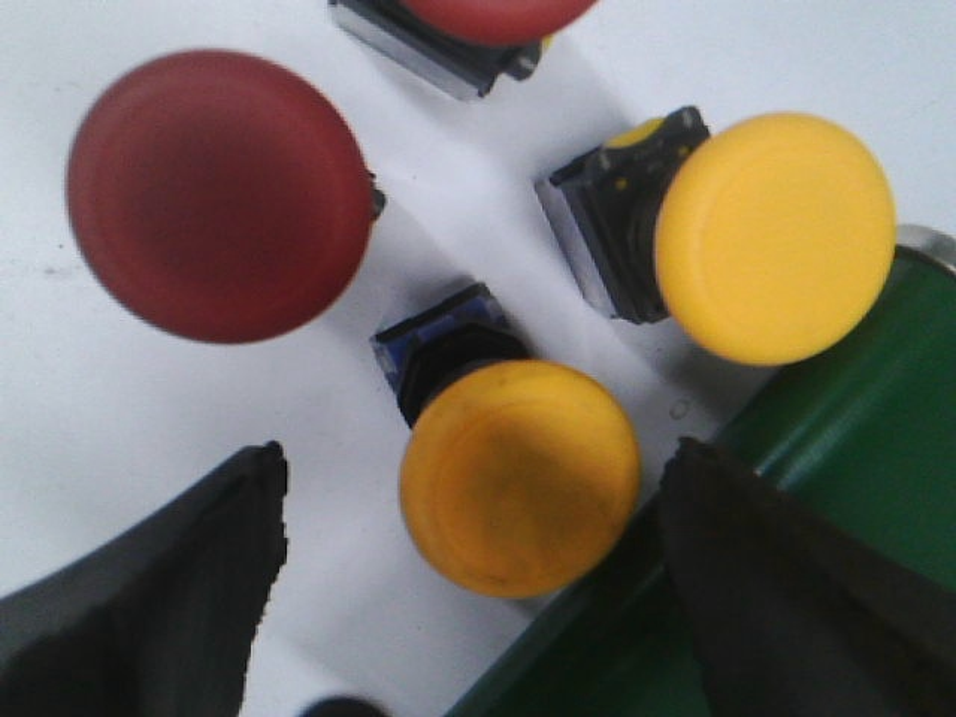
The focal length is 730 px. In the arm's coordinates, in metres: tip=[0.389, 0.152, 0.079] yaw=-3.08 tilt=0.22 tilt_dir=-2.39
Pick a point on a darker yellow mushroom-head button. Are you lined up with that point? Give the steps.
Darker yellow mushroom-head button: at (519, 475)
Where the gripper would land: (476, 537)
Offset right in the image ≈ 0.006 m
Offset up in the image ≈ 0.012 m
Image right, in the arm's axes = (cos(yaw), sin(yaw)) = (cos(-3.08), sin(-3.08)) = (-0.998, -0.062)
Image up, in the arm's axes = (-sin(yaw), cos(yaw)) = (0.062, -0.998)
Move = offset right × image right + offset up × image up = 0.006 × (-0.998, -0.062) + 0.012 × (0.062, -0.998) = (-0.005, -0.012) m
Goal = tip + move = (0.389, 0.152) + (-0.005, -0.012) = (0.384, 0.140) m
Distance to move = √((-0.005)² + (-0.012)²) = 0.013 m
Lined up (within 0.02 m)? 0.013 < 0.02, so yes
